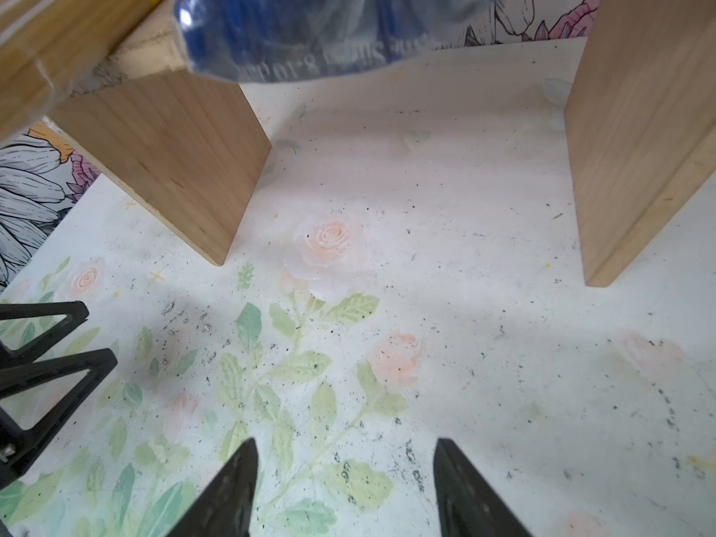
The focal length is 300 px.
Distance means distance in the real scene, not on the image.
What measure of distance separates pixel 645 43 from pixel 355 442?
30.9cm

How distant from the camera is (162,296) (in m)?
0.369

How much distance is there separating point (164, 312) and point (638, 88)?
46.2 centimetres

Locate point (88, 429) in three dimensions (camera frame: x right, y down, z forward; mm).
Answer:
(-292, 163, 305)

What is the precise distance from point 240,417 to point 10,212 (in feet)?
1.992

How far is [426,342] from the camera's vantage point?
0.852 ft

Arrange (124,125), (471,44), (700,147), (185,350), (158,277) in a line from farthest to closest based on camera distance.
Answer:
1. (471,44)
2. (158,277)
3. (185,350)
4. (124,125)
5. (700,147)

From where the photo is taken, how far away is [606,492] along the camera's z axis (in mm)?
188

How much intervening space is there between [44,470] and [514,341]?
48.6cm

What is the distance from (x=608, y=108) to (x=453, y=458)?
269mm

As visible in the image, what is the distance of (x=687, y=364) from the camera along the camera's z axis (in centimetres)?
20.9

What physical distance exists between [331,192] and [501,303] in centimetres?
22.7

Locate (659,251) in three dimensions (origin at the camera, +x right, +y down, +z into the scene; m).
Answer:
(0.236, -0.012, 0.247)

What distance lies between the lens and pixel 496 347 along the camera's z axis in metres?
0.244

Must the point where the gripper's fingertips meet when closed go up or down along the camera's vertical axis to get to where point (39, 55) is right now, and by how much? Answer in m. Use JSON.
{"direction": "up", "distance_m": 0.142}

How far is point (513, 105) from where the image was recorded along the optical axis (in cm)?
36.6

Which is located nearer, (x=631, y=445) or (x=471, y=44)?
(x=631, y=445)

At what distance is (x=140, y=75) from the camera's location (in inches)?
6.46

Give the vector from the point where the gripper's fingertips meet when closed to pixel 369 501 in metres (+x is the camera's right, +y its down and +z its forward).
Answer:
(0.013, 0.106, 0.123)

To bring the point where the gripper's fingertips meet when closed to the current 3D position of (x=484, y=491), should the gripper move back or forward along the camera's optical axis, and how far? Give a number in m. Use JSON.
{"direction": "back", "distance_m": 0.023}

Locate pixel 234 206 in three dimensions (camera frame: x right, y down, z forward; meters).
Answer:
(-0.160, -0.074, 0.384)

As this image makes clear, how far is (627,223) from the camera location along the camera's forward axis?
0.193 metres

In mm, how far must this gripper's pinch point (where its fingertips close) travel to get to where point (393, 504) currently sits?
161

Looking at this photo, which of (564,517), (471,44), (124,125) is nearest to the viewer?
(564,517)

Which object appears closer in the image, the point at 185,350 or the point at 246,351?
the point at 246,351

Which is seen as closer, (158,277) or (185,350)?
(185,350)

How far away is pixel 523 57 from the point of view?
402 millimetres
